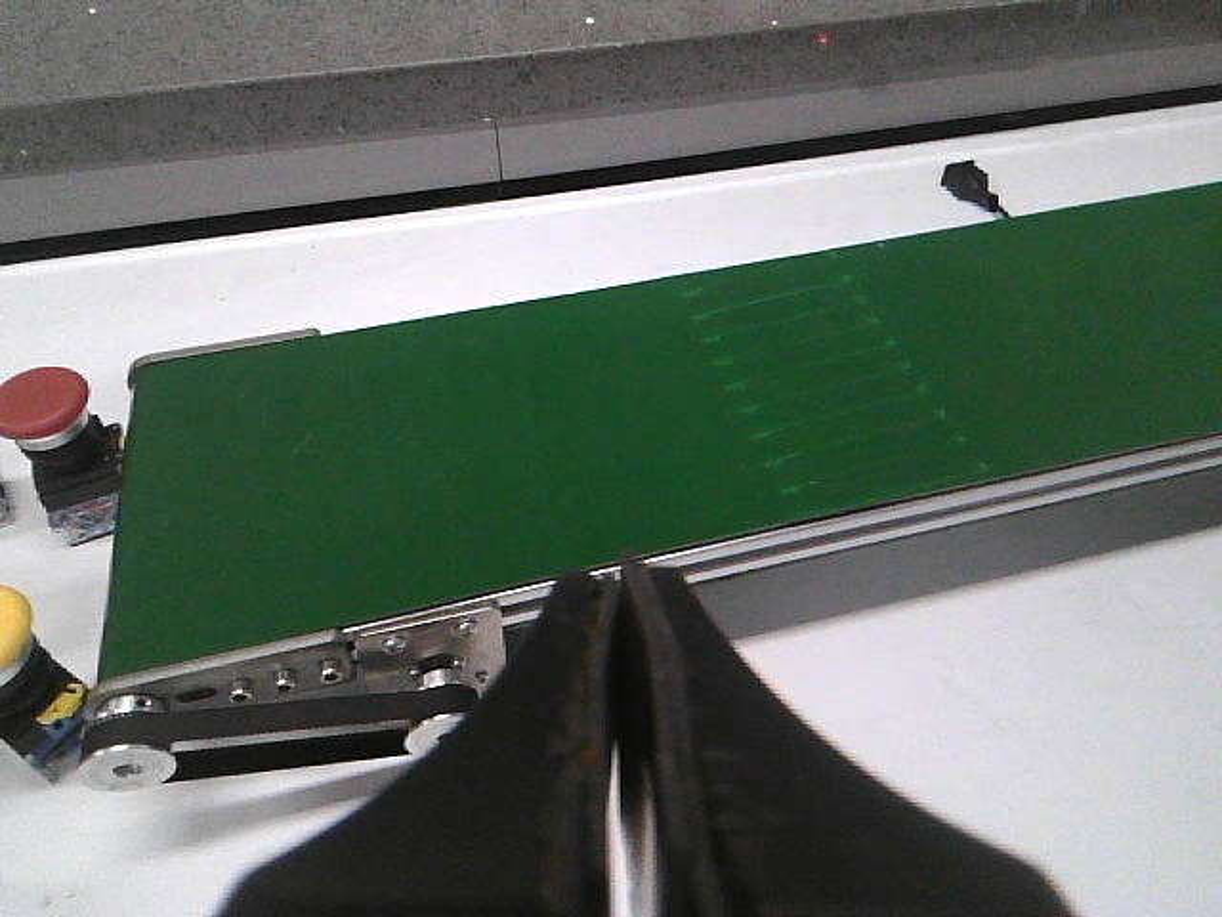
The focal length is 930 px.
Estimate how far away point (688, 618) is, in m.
0.10
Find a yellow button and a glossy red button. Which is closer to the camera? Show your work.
Yellow button: at (14, 606), depth ≈ 31.3 cm
Glossy red button: at (44, 400), depth ≈ 37.7 cm
Depths: 31.3 < 37.7
Answer: yellow button
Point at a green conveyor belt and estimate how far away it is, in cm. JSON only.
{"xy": [337, 478], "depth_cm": 35.6}
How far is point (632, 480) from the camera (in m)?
0.35
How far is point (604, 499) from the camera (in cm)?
34.9
